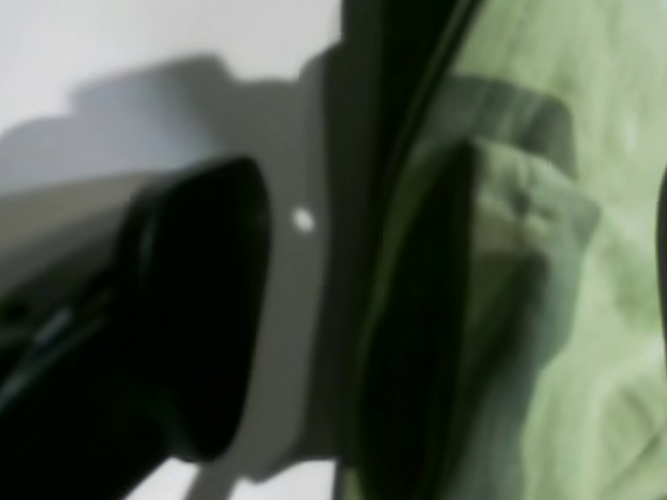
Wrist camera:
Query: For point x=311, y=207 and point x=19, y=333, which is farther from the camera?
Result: point x=311, y=207
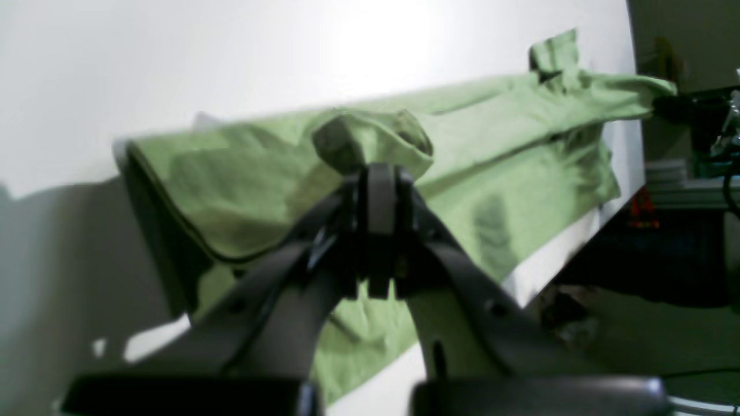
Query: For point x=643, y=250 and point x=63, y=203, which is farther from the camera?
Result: point x=643, y=250
